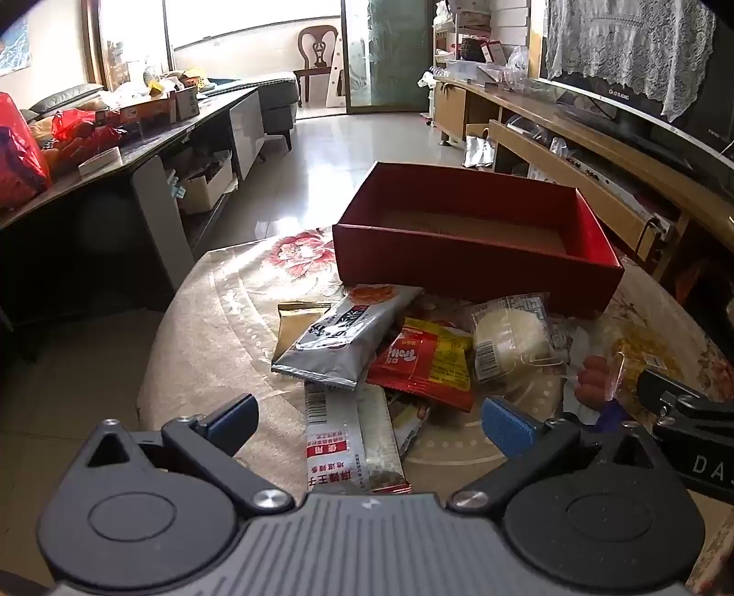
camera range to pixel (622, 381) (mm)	217
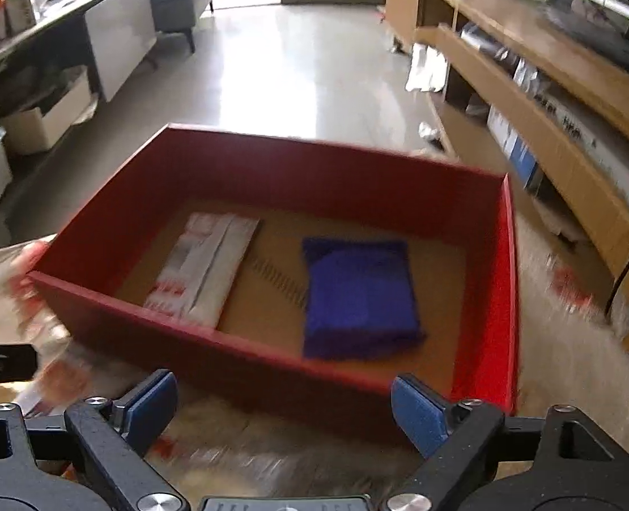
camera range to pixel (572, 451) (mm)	74
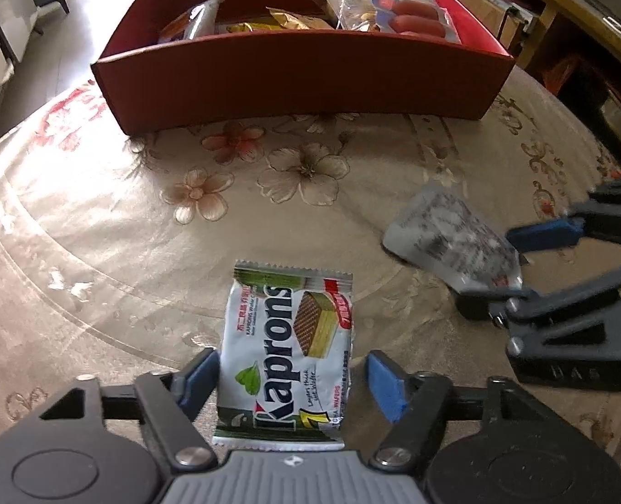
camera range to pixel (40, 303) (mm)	154
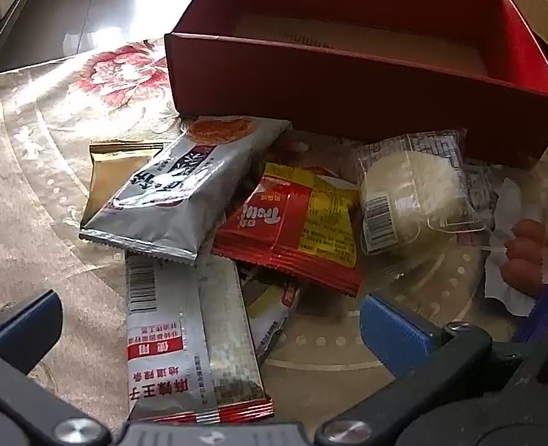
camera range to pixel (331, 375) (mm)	219
